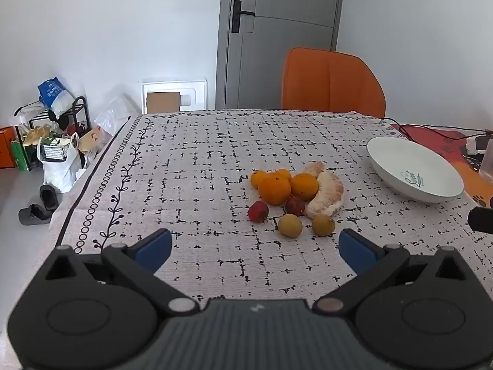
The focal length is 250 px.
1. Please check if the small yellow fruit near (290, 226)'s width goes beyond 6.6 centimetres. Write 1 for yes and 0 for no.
0
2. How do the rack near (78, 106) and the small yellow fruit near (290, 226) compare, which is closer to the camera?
The small yellow fruit.
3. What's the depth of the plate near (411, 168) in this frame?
About 43.5 centimetres.
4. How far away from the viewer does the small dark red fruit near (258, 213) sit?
About 29.0 centimetres.
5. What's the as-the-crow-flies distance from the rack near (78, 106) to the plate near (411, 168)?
About 191.1 centimetres.
